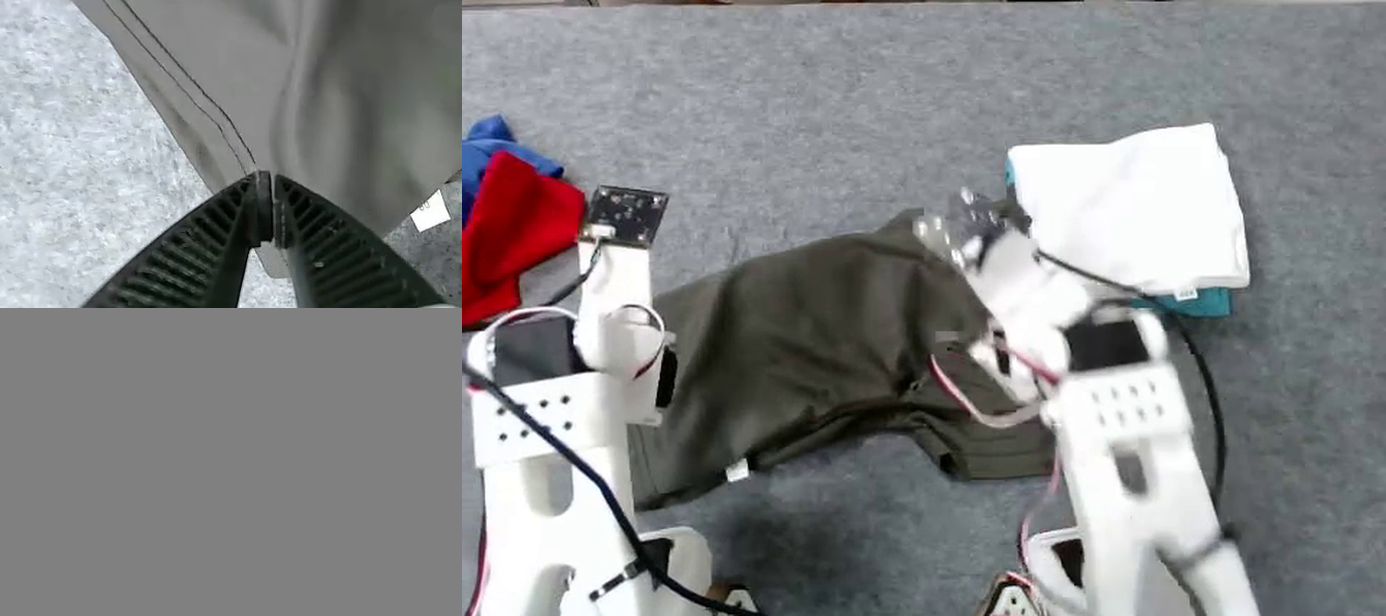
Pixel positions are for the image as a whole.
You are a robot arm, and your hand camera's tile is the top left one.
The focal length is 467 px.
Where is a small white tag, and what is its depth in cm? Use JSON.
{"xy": [428, 211], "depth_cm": 21.7}
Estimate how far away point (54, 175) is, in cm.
22.6
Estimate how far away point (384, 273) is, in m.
0.090
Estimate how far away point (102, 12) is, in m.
0.207
